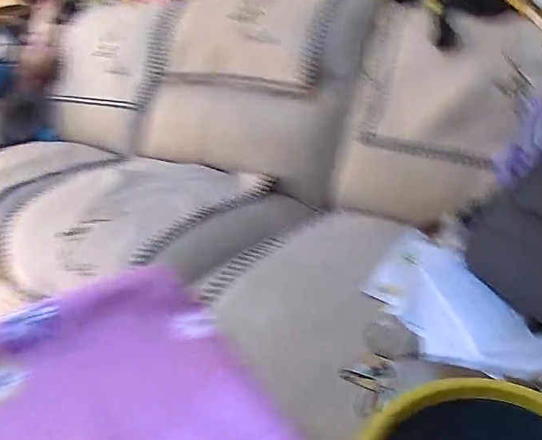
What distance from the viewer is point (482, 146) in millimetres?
1044

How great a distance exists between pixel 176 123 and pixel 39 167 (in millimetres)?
481

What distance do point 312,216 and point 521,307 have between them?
64.2 centimetres

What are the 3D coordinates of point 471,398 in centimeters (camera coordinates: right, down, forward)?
(17.8, 15.6, 39.4)

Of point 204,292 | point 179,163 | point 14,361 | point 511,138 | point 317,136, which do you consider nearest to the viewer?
point 14,361

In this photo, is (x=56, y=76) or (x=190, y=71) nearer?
(x=190, y=71)

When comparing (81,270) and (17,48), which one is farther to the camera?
(17,48)

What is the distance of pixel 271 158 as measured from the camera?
1.346m

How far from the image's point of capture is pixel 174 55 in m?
1.575

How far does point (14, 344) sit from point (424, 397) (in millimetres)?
358

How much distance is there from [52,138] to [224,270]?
4.537 ft

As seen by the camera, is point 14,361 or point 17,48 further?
point 17,48

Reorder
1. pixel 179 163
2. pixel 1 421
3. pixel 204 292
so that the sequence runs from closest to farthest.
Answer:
1. pixel 1 421
2. pixel 204 292
3. pixel 179 163

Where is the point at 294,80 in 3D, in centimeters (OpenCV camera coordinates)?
(5.1, -38.0, 130.4)

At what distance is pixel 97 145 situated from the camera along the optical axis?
178.8cm

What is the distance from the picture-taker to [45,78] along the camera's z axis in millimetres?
1991

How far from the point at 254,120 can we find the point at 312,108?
0.572 ft

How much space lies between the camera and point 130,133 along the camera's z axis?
5.541ft

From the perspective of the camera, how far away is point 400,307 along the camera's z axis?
26.22 inches

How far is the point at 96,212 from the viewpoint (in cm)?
115.6

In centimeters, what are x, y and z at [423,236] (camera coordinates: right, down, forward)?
(32.0, 3.0, 101.7)

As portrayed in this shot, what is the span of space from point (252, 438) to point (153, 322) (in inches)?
5.89

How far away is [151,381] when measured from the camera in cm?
35.1
